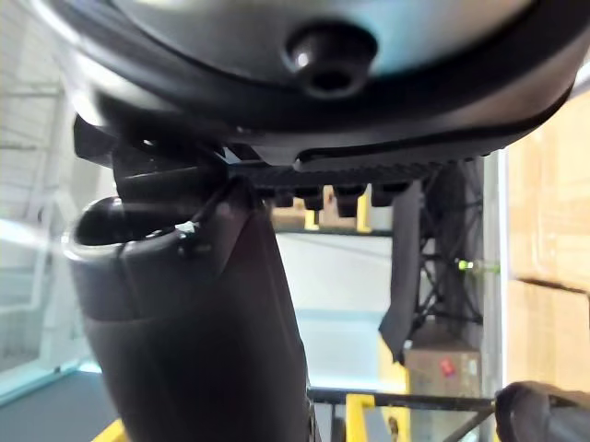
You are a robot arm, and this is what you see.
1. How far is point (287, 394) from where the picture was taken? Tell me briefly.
Roughly 8 cm.
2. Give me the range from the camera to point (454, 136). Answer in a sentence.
The camera is 6 cm from point (454, 136).
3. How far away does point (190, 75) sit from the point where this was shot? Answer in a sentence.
The camera is 5 cm from point (190, 75).
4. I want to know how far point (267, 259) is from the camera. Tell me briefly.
Roughly 7 cm from the viewpoint.
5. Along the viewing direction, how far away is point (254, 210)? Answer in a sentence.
That's 7 cm.
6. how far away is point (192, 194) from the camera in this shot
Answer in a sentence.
The camera is 7 cm from point (192, 194).
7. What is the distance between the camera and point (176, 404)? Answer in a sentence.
Point (176, 404) sits about 6 cm away.
